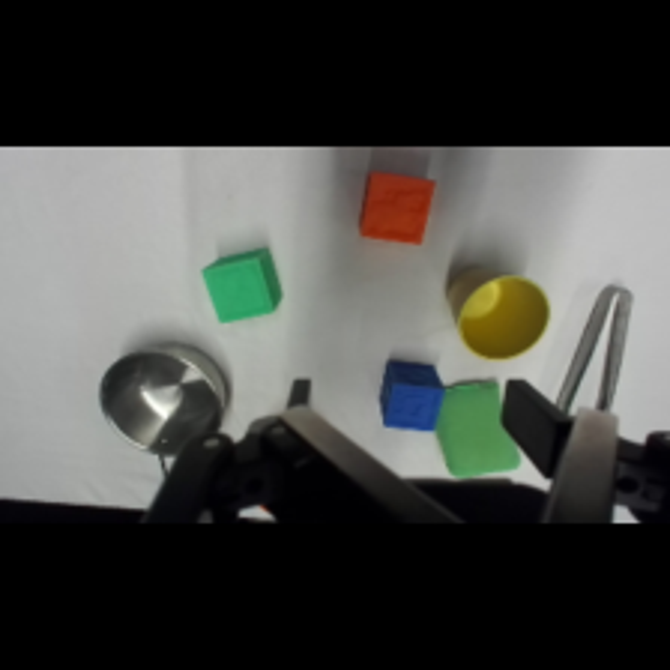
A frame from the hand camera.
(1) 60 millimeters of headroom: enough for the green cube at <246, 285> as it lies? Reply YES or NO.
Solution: YES.
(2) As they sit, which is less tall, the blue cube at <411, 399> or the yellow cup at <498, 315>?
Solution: The blue cube.
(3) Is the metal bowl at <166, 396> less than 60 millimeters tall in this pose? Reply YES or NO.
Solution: YES.
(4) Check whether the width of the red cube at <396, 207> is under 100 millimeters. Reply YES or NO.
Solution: YES.
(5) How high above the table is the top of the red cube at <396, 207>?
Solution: Approx. 51 millimeters.
